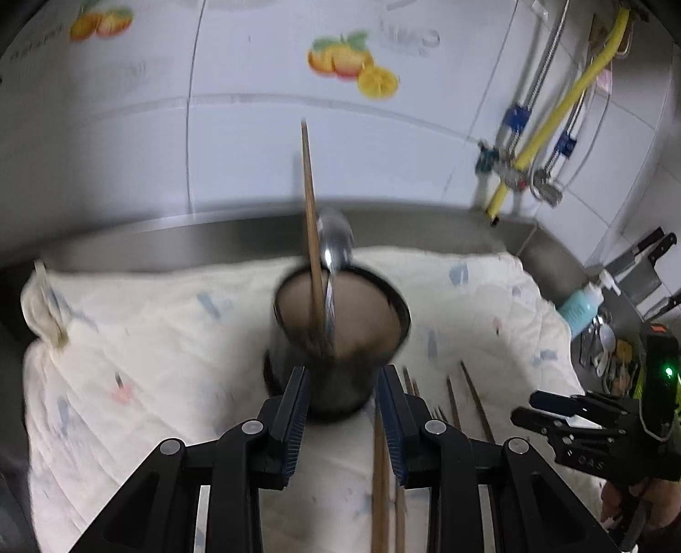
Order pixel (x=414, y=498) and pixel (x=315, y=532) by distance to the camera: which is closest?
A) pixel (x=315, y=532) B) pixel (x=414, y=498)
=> A)
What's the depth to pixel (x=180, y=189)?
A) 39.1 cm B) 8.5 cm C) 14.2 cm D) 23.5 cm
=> D)
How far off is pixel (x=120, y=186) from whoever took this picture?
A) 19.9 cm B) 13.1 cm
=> A)
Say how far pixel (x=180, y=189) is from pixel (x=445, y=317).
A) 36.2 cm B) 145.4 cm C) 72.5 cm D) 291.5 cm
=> A)
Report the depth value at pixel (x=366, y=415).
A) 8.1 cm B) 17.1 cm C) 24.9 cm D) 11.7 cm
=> C)
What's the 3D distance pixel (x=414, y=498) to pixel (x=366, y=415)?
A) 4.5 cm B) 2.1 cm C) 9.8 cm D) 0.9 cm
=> C)
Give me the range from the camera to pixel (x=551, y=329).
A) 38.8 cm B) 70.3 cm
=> A)
